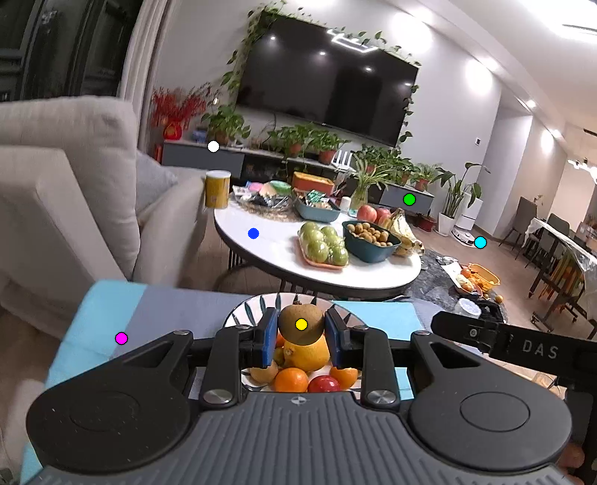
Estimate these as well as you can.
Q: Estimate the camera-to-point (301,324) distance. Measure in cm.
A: approx. 13.9 cm
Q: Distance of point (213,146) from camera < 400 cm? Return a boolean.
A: true
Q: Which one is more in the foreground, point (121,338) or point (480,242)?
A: point (121,338)
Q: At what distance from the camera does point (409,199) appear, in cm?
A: approx. 276.1 cm
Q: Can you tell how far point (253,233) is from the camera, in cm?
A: approx. 82.7 cm
